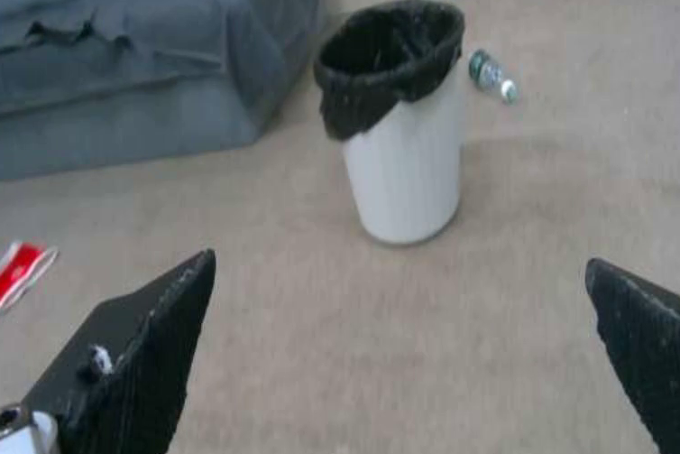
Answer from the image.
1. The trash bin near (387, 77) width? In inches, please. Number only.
9.4
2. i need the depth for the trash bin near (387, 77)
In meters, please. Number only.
0.642
